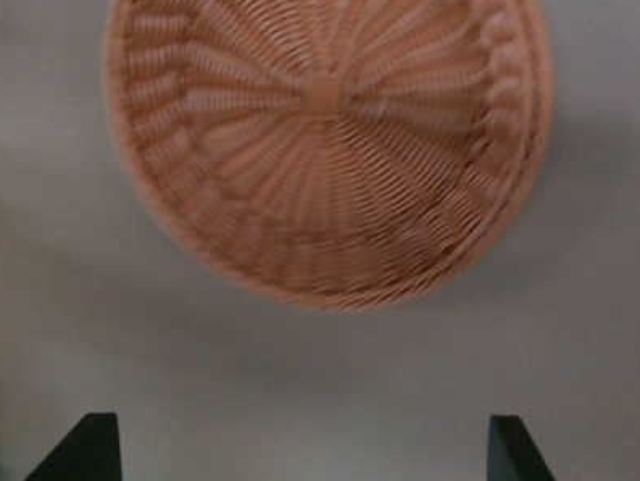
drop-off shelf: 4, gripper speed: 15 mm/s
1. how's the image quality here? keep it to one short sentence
the photo is dim and a bit soft and grainy.
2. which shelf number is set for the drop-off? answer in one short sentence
the drop-off is set to shelf 4.
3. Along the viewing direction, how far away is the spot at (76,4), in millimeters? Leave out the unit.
472
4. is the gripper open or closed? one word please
open
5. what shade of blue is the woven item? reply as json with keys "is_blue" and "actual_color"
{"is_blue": false, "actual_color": "orange-brown"}
